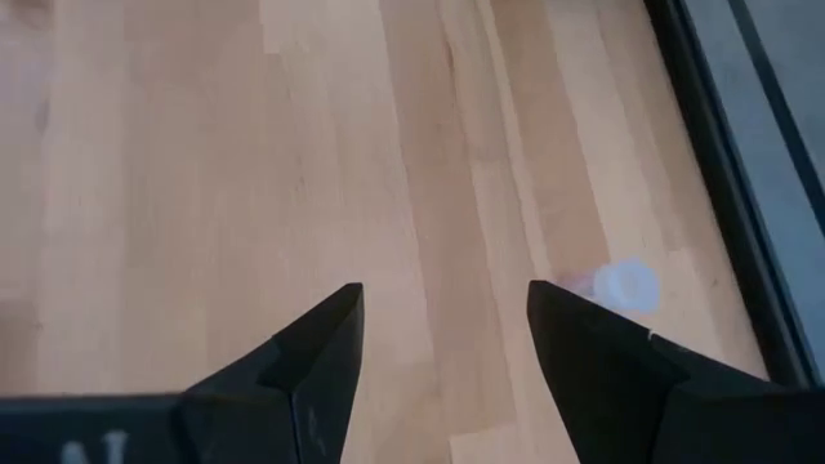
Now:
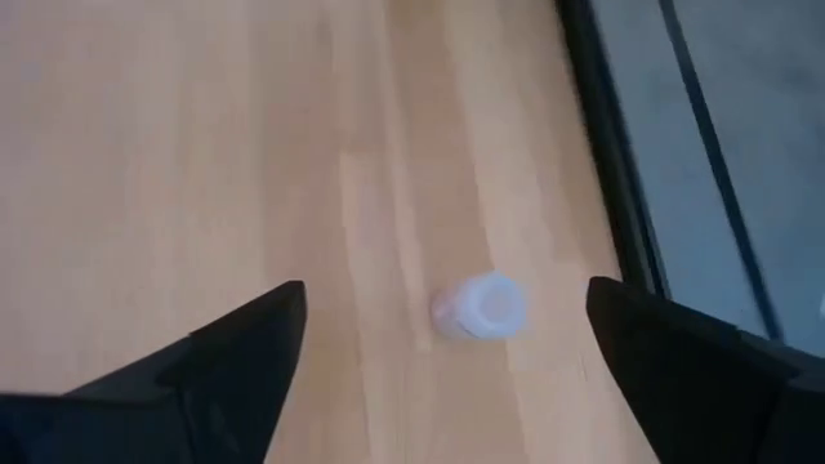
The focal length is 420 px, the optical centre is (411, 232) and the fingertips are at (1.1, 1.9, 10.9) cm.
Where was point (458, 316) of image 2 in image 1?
[597, 297]
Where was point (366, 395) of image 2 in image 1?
[510, 368]
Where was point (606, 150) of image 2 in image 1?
[709, 145]
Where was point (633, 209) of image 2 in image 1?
[742, 204]
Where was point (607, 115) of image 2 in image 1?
[710, 114]
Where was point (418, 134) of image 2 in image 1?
[534, 140]
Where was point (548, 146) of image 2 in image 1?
[650, 142]
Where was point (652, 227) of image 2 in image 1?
[762, 221]
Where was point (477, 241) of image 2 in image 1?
[594, 235]
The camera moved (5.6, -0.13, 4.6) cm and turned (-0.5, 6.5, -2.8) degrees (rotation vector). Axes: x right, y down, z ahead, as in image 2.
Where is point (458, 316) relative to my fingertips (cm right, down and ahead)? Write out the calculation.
In image 1: (597, 297)
Lens distortion: small
With the camera's turn undone = (597, 297) rotated by (0.5, -6.5, 2.8) degrees = (539, 298)
Shift in x = 539 - 458 = 81 px
Pixels from centre = 539 - 411 = 128 px
Depth = (focal length * move right - pixels from centre * move ahead) / shift = (420 * 5.6 - 128 * 4.6) / 81 = (2352 - 588.8) / 81 = 1763.2 / 81 = 21.8 cm
Right of the camera = (x - centre x) * depth / focal length = (458 - 411) * 21.8 / 420 = 2.4 cm
Down from the camera = (y - centre y) * depth / focal length = (316 - 232) * 21.8 / 420 = 4.4 cm
Offset = (right, down, depth) - fingertips = (2.4, 4.4, 21.8) - (1.1, 1.9, 10.9) = (1.3, 2.5, 10.9) cm
Would closing now pinch that exact spot? no
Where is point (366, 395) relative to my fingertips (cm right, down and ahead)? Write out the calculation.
In image 1: (510, 368)
Lens distortion: small
With the camera's turn undone = (510, 368) rotated by (0.5, -6.5, 2.8) degrees = (454, 365)
Shift in x = 454 - 366 = 88 px
Pixels from centre = 454 - 411 = 43 px
Depth = (focal length * move right - pixels from centre * move ahead) / shift = (420 * 5.6 - 43 * 4.6) / 88 = (2352 - 197.8) / 88 = 2154.2 / 88 = 24.5 cm
Right of the camera = (x - centre x) * depth / focal length = (366 - 411) * 24.5 / 420 = -2.6 cm
Down from the camera = (y - centre y) * depth / focal length = (395 - 232) * 24.5 / 420 = 9.5 cm
Offset = (right, down, depth) - fingertips = (-2.6, 9.5, 24.5) - (1.1, 1.9, 10.9) = (-3.7, 7.6, 13.6) cm
Would closing now pinch that exact spot? no
